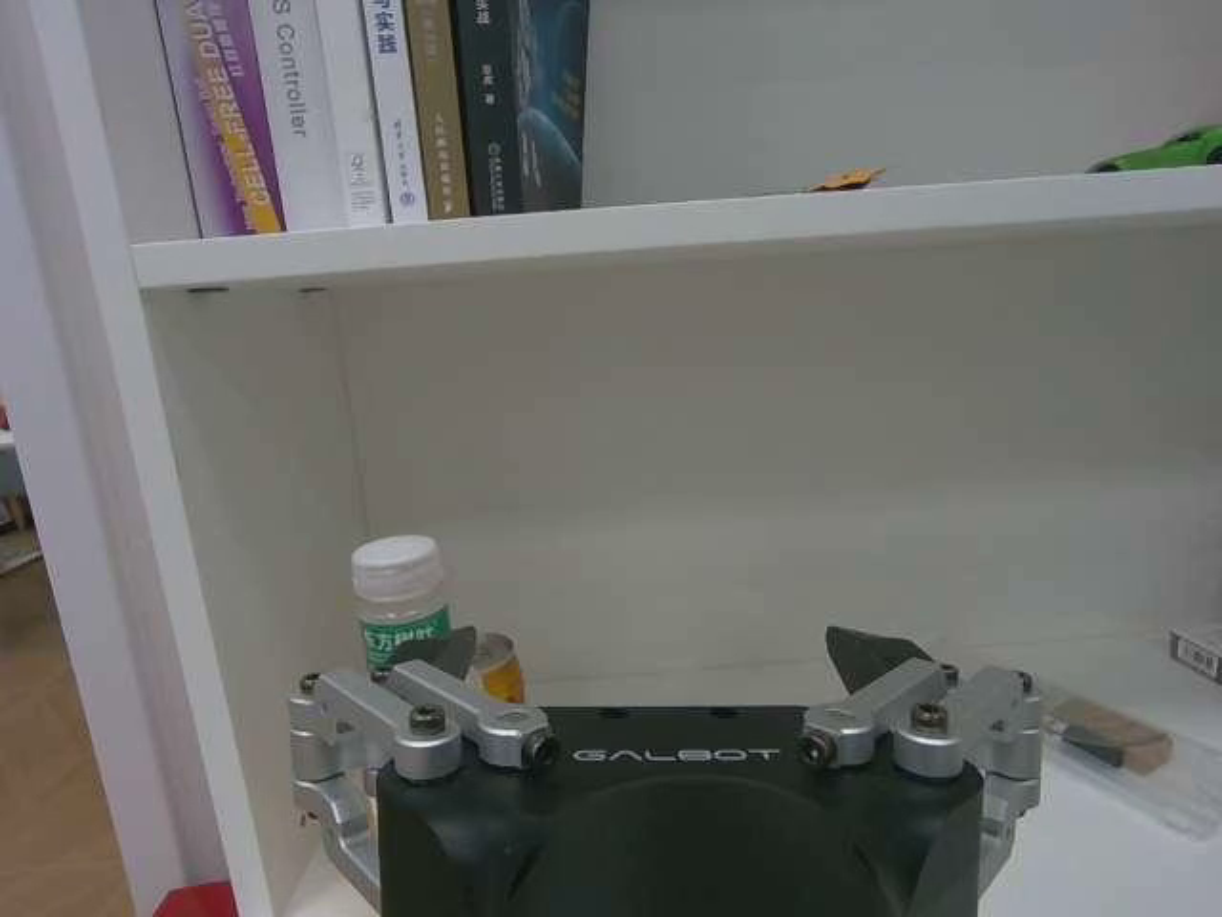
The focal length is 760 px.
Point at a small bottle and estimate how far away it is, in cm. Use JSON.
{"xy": [396, 572], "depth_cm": 33.2}
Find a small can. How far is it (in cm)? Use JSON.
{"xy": [493, 667], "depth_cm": 45.9}
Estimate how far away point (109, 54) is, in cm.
30.7
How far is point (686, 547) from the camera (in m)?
0.597
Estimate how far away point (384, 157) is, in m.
0.354
